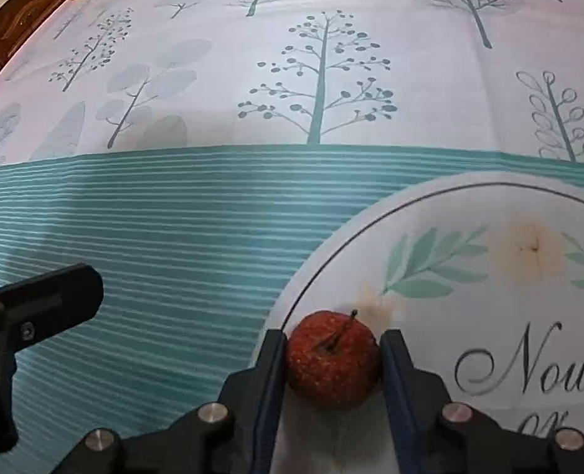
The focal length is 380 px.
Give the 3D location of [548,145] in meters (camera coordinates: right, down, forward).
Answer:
(0.120, -0.044, 0.147)

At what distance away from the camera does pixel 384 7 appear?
221 mm

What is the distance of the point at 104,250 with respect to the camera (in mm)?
171

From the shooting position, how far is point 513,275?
0.410 ft

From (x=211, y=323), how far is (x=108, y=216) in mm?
87

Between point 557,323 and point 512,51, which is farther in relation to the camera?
point 512,51

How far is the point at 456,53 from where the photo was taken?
0.19 m

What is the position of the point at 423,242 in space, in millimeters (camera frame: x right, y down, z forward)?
(50, 2, 139)

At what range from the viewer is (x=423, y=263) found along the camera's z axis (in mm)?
136

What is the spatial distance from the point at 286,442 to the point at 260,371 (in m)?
0.04

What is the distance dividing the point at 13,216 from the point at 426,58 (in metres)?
0.28

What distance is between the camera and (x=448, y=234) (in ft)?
0.46

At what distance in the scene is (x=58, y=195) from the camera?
19.9 cm

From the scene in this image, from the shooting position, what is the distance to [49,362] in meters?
0.15

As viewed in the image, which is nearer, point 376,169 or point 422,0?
point 376,169

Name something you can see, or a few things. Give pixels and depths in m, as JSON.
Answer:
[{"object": "round floral plate", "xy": [537, 211], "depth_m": 0.134}, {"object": "round printed mat", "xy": [550, 311], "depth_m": 0.115}, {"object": "small red apple-like fruit", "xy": [331, 362], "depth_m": 0.104}]

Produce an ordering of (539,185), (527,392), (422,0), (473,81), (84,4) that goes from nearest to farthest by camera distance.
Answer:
(527,392), (539,185), (473,81), (422,0), (84,4)

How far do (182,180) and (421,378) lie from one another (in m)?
0.14
